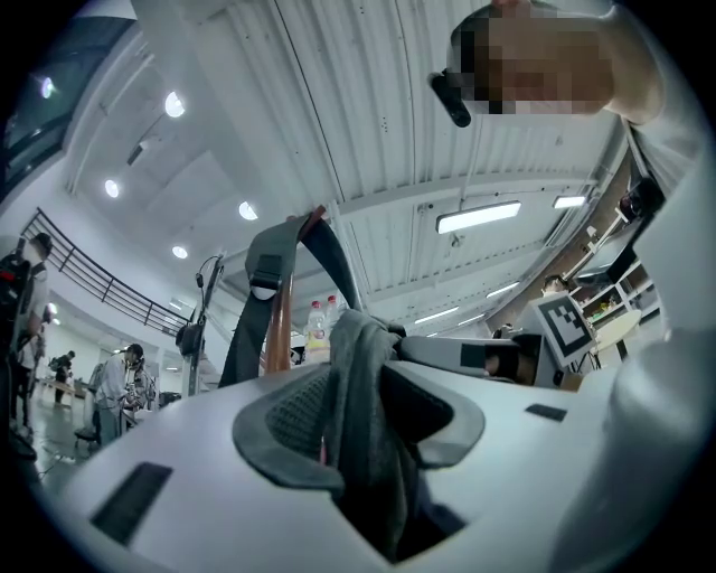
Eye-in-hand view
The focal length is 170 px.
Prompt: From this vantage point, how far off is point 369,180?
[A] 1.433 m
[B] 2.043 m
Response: A

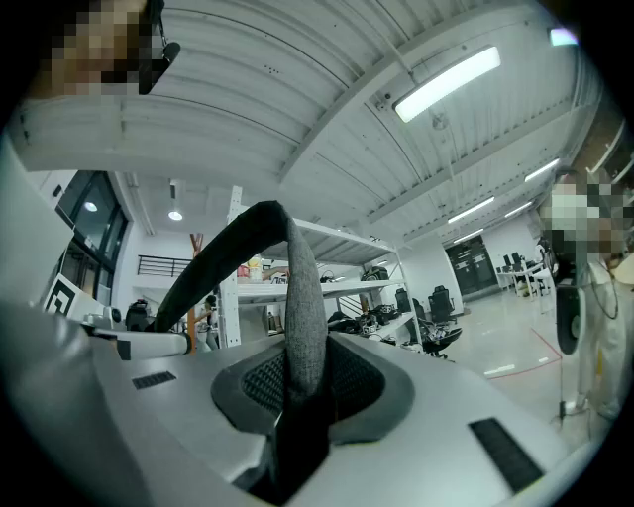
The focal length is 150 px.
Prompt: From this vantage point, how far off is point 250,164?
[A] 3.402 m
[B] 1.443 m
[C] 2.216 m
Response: B

